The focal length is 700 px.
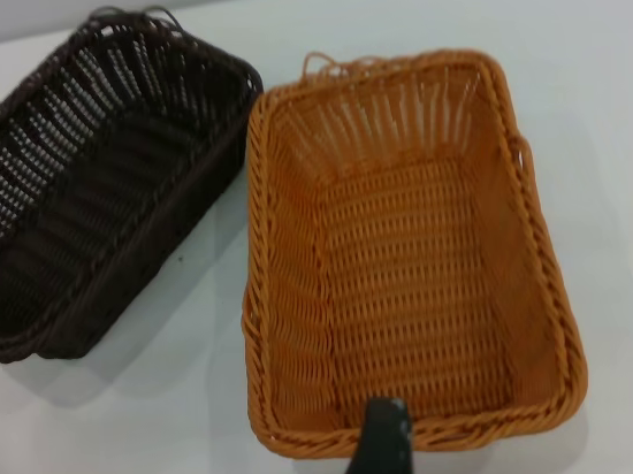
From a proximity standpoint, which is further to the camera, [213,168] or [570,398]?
[213,168]

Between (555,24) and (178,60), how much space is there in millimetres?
362

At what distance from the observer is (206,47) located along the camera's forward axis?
65.6cm

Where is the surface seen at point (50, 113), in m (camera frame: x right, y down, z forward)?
(-0.264, -0.123, 0.709)

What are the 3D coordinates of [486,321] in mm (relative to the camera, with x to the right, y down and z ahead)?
(126, 63, 519)

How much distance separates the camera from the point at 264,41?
75.0 cm

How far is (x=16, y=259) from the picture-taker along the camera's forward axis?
2.215 ft

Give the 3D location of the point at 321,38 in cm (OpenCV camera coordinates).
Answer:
(0.6, -20.7, 73.8)

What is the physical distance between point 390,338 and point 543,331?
12.7cm

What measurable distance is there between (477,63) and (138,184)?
34.5 centimetres

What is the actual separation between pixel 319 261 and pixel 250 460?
0.553 feet

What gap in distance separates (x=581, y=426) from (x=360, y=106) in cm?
30.6

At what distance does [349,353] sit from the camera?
527mm

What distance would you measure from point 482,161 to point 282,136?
167 millimetres

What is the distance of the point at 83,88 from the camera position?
0.727 meters

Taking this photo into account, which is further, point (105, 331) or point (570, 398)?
point (105, 331)

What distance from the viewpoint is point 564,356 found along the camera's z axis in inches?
15.99

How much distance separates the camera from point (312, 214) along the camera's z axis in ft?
1.994

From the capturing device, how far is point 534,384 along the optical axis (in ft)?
1.459

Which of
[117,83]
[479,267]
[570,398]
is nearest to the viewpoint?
[570,398]

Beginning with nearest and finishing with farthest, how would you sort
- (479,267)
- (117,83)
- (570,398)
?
(570,398)
(479,267)
(117,83)

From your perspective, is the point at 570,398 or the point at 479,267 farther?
the point at 479,267

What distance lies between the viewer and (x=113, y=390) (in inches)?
21.82
